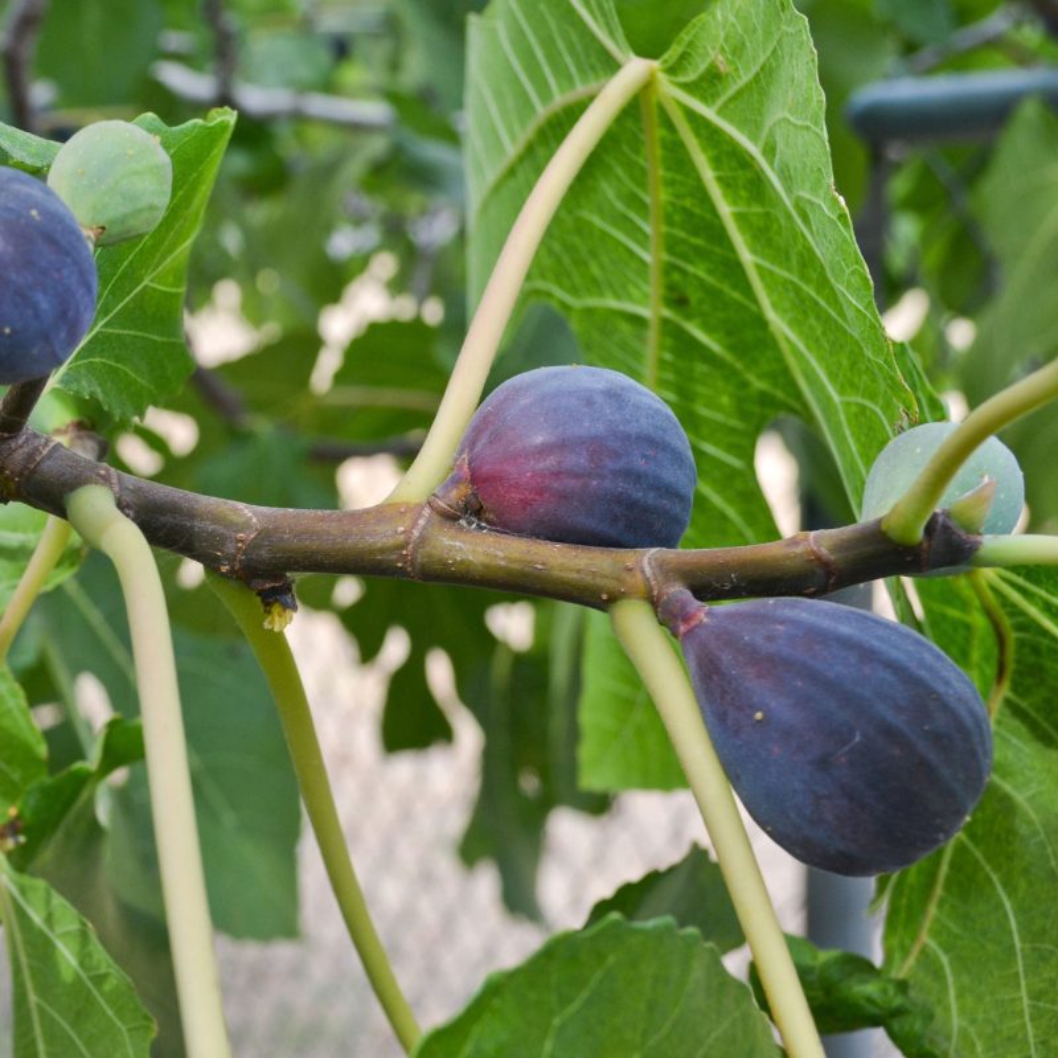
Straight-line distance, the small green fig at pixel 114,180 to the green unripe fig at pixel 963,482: 6 in.
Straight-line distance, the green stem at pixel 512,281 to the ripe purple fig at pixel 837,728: 5 in.
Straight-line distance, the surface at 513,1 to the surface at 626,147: 2 in.
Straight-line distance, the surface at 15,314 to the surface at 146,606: 2 in.
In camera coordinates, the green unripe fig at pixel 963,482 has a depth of 14 in.
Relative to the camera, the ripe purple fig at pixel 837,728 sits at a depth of 13 in.
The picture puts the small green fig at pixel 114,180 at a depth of 14 in.
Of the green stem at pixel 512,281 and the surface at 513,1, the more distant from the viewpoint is the surface at 513,1.
